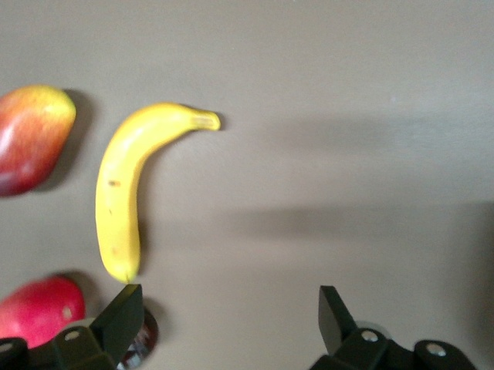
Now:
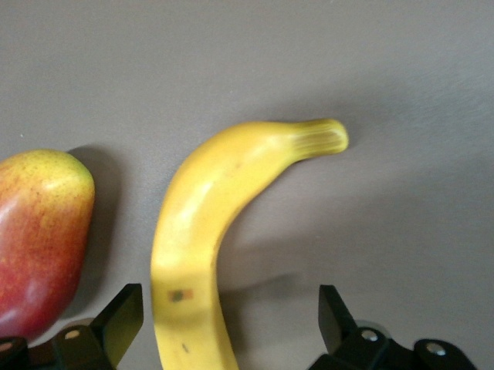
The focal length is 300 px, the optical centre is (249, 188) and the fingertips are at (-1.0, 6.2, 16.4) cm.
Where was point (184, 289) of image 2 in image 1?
[116, 181]
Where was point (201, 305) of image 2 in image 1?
[124, 191]
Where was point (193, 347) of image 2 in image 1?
[115, 212]
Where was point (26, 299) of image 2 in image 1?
[20, 169]
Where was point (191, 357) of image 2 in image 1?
[112, 217]
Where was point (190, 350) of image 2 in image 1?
[113, 213]
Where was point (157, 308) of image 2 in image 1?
[98, 189]
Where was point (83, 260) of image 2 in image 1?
[58, 158]
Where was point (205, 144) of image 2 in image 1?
[142, 109]
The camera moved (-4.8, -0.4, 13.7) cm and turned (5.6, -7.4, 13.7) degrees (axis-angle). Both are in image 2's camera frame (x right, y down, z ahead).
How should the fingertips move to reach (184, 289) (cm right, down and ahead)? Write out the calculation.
Same point in image 1: (116, 181)
Lens distortion: small
Corrected for the turn = (116, 181) rotated by (-5.6, 7.4, -13.7) degrees = (164, 236)
Parallax in y = 236 - 289 = -53 px
Pixels from centre = 236 - 188 = 48 px
Depth = (focal length · move down - pixels from centre · move ahead) / parallax = (300 · (-0.4) - 48 · 13.7) / (-53) = (-120 - 657.6) / (-53) = -777.6 / (-53) = 14.7 cm
Right of the camera = (x - centre x) · depth / focal length = (184 - 249) · 14.7 / 300 = -3.2 cm
Down from the camera = (y - centre y) · depth / focal length = (289 - 188) · 14.7 / 300 = 4.9 cm
Offset = (right, down, depth) - fingertips = (-3.2, 4.9, 14.7) - (-1.0, 6.2, 16.4) = (-2.2, -1.3, -1.7) cm
Would closing now pinch that exact spot? maybe
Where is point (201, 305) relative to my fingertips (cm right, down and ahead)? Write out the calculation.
Same point in image 1: (124, 191)
Lens distortion: small
Corrected for the turn = (124, 191) rotated by (-5.6, 7.4, -13.7) degrees = (174, 244)
Parallax in y = 244 - 305 = -61 px
Pixels from centre = 244 - 188 = 56 px
Depth = (focal length · move down - pixels from centre · move ahead) / parallax = (300 · (-0.4) - 56 · 13.7) / (-61) = (-120 - 767.2) / (-61) = -887.2 / (-61) = 14.5 cm
Right of the camera = (x - centre x) · depth / focal length = (201 - 249) · 14.5 / 300 = -2.3 cm
Down from the camera = (y - centre y) · depth / focal length = (305 - 188) · 14.5 / 300 = 5.7 cm
Offset = (right, down, depth) - fingertips = (-2.3, 5.7, 14.5) - (-1.0, 6.2, 16.4) = (-1.3, -0.5, -1.9) cm
Would closing now pinch that exact spot? yes
